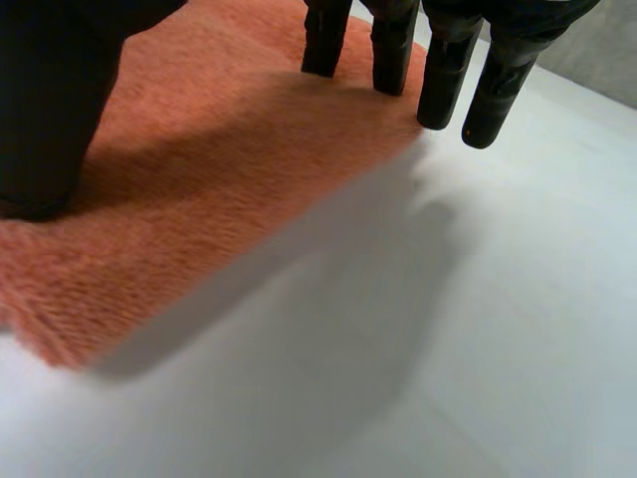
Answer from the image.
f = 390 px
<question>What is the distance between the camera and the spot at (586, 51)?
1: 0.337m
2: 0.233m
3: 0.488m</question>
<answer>3: 0.488m</answer>
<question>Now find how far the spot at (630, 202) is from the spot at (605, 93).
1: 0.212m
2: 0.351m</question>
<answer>2: 0.351m</answer>
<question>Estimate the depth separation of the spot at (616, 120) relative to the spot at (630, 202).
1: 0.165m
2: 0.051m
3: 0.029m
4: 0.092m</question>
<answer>1: 0.165m</answer>
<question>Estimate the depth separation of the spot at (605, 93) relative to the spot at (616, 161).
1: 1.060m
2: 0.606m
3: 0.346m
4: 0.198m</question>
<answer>4: 0.198m</answer>
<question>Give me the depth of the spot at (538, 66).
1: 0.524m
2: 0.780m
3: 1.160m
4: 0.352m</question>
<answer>1: 0.524m</answer>
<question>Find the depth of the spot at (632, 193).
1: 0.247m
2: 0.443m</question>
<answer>1: 0.247m</answer>
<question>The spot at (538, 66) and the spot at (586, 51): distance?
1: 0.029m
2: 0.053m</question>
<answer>2: 0.053m</answer>
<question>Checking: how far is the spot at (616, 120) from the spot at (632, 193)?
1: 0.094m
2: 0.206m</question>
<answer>2: 0.206m</answer>
